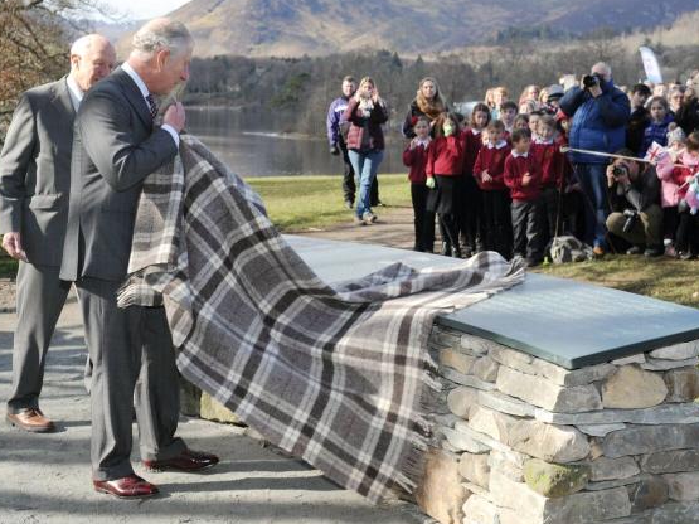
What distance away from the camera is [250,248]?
5096 mm

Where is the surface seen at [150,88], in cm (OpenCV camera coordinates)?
(-86, -74, 490)

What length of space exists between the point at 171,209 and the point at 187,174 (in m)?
0.22

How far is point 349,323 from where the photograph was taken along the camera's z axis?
16.3 feet

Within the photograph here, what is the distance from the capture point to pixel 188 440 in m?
5.97

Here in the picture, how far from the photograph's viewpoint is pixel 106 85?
4.82 meters

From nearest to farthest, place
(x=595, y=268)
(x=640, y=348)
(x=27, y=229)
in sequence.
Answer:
(x=640, y=348)
(x=27, y=229)
(x=595, y=268)

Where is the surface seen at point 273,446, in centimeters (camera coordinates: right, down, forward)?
(-39, 95, 584)

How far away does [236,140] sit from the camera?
250 feet

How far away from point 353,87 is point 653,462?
476 inches

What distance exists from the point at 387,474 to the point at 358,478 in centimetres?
14

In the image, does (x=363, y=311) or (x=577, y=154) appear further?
(x=577, y=154)

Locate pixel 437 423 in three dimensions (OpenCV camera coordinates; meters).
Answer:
(0.38, 0.69, 4.81)

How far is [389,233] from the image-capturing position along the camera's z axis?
14486mm

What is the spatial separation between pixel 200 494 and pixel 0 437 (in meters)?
1.40

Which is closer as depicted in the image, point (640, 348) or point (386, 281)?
point (640, 348)

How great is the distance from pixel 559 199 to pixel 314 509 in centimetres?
727

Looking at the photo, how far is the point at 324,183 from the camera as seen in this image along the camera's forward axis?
82.9 feet

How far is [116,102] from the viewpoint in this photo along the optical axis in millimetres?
4773

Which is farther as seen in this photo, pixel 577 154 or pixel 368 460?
pixel 577 154

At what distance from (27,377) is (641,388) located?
3345mm

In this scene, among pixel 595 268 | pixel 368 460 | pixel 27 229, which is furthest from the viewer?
pixel 595 268

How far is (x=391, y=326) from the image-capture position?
477cm
